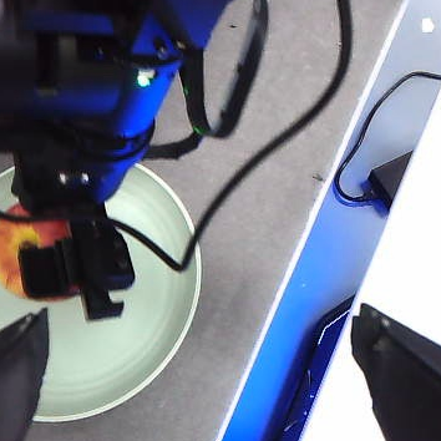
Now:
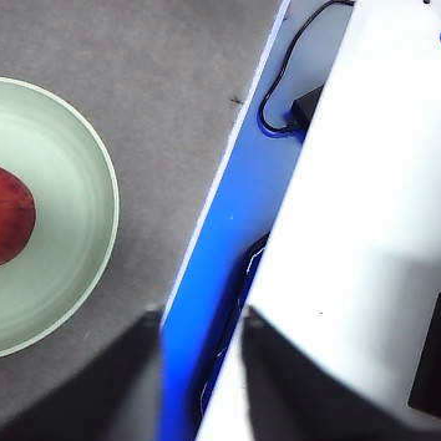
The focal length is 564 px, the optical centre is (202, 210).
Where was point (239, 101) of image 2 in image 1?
[321, 178]
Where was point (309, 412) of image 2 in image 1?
on the gripper
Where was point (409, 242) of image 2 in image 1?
out of view
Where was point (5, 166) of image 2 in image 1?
hidden
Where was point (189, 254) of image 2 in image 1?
[267, 328]
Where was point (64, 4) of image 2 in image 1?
hidden
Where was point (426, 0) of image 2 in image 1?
out of view
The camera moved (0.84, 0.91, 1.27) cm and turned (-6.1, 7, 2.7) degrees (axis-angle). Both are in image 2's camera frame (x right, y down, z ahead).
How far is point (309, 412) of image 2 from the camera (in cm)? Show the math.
Match in image 1: it moves with the camera, so can't triangulate
Depth: about 8.3 cm
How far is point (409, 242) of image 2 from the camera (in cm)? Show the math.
Match in image 1: out of view, so can't triangulate
Depth: about 41.1 cm
